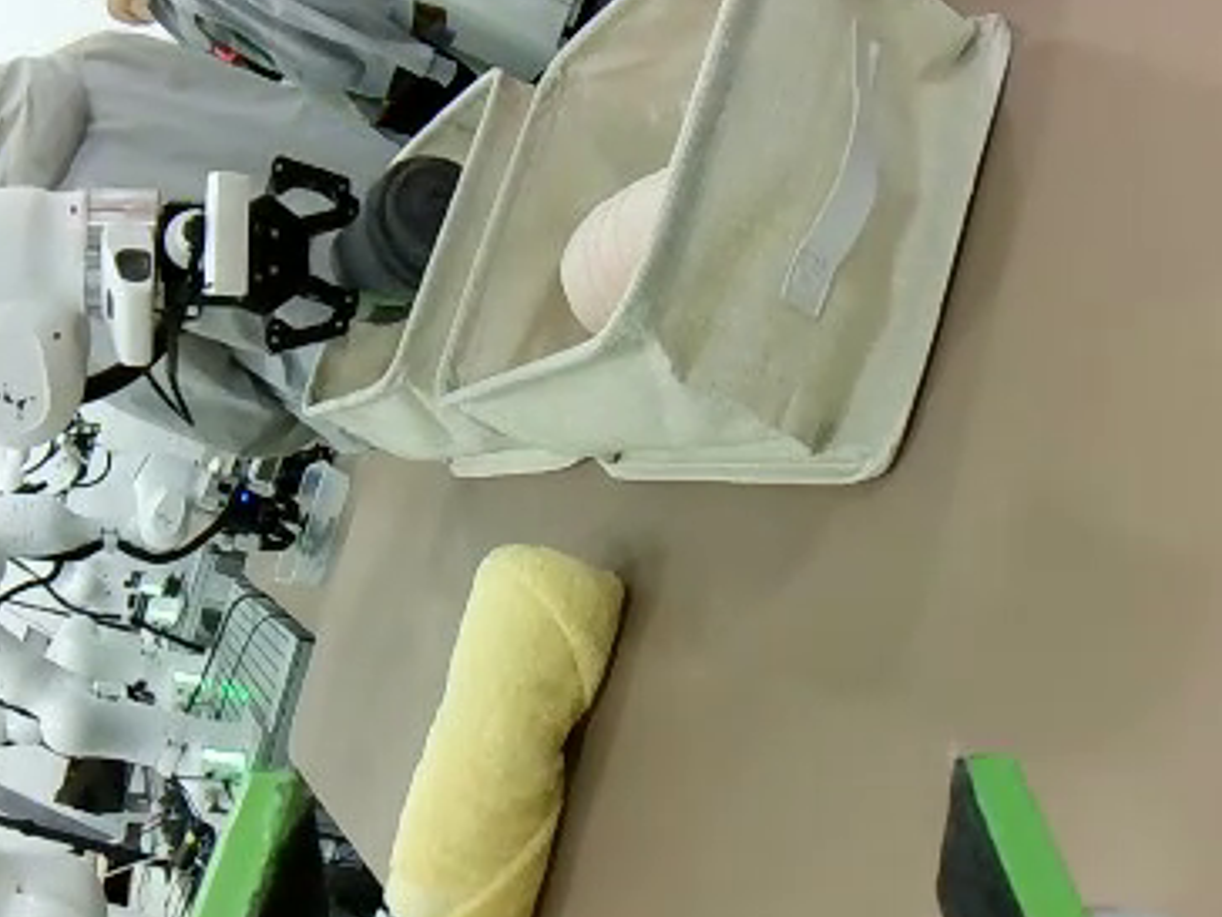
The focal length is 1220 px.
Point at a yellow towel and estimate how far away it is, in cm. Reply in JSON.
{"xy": [501, 747], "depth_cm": 59.8}
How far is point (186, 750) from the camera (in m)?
2.020
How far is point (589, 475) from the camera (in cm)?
74.3
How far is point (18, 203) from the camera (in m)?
0.721
